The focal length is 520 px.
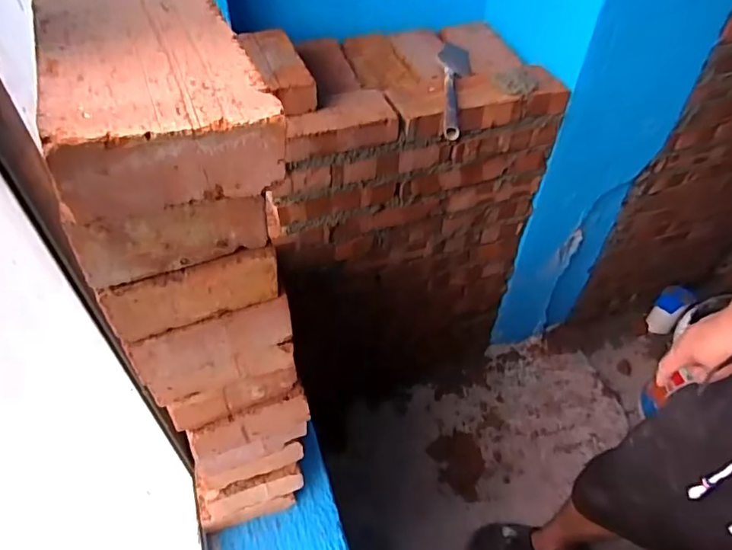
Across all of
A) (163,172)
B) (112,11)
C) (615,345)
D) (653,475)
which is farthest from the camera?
(615,345)

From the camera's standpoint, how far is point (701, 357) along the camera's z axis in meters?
0.611

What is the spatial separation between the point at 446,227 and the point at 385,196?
0.602 feet

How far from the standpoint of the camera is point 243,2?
48.24 inches

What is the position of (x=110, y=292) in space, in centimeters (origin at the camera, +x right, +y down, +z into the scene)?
(-14.0, 0.9, 28.4)

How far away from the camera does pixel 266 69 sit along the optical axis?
0.879 meters

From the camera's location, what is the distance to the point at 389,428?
1346 millimetres

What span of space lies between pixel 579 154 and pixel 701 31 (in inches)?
11.33

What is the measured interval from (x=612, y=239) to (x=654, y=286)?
0.404m

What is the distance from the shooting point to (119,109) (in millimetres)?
237

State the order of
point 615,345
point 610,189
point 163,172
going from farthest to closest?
point 615,345 > point 610,189 > point 163,172

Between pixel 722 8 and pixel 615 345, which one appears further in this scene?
pixel 615 345

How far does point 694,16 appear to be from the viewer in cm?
92.8

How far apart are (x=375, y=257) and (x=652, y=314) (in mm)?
992

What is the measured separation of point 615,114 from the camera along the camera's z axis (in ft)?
3.405

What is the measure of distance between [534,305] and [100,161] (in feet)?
4.354

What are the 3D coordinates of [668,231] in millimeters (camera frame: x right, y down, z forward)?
(816, -116, 1399)

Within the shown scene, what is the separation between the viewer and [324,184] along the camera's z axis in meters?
0.871

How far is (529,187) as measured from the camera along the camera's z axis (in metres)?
1.076

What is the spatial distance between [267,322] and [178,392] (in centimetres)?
9.4

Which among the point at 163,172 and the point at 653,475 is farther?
the point at 653,475

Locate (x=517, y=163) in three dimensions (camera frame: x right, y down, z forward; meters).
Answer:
(0.293, -0.216, 1.005)

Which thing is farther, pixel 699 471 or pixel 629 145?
pixel 629 145
